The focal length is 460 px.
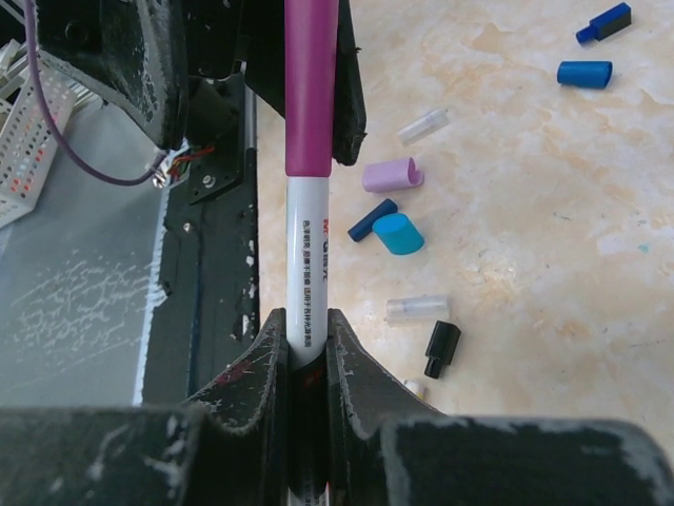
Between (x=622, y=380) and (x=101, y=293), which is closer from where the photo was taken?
(x=622, y=380)

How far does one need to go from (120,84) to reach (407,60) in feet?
1.197

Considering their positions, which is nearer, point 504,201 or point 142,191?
point 504,201

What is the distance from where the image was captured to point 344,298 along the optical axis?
33.4 centimetres

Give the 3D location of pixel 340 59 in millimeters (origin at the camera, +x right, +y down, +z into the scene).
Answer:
(1, -44, 104)

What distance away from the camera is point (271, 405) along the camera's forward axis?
0.243 feet

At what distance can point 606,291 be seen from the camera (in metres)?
0.251

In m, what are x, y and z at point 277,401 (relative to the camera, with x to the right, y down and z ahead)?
(-0.010, 0.025, 0.077)

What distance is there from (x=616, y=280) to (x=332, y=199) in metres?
0.217

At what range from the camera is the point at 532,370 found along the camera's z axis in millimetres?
250

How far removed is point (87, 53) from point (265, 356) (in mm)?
96

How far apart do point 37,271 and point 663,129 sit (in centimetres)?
67.6

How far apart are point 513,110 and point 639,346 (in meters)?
0.188

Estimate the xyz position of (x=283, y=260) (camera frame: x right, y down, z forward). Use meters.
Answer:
(-0.045, 0.007, 0.384)

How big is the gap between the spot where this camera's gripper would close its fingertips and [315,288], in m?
0.041

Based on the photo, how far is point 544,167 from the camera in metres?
0.304

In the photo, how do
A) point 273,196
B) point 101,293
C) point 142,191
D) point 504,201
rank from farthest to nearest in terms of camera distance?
point 142,191, point 101,293, point 273,196, point 504,201

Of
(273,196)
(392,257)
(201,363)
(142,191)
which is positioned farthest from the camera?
(142,191)

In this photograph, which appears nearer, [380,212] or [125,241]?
[380,212]

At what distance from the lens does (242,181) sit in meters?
0.462

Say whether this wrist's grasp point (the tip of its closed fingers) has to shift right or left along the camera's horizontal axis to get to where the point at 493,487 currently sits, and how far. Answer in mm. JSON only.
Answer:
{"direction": "right", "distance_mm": 19}

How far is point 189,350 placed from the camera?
1.244 feet

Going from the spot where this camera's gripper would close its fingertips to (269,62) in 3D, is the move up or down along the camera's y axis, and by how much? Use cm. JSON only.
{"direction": "up", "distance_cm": 8.5}

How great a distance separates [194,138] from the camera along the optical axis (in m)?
0.498

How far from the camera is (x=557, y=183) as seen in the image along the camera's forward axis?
0.966 ft

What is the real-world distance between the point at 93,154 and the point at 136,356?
410 mm

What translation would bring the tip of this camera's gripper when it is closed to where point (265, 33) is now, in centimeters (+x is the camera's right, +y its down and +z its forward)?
(-1.6, -9.6, 0.5)
